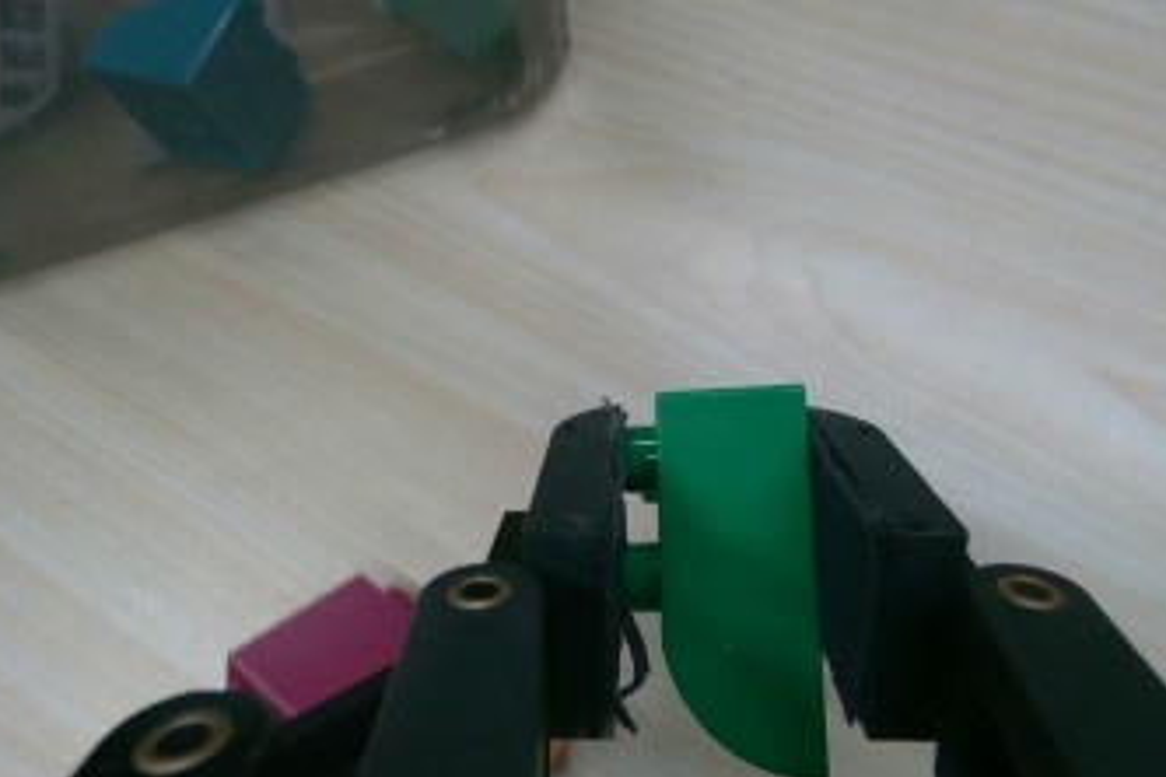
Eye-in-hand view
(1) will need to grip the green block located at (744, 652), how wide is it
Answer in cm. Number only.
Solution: 1.8
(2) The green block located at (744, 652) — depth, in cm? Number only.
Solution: 9.3
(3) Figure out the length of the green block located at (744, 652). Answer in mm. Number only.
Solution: 46
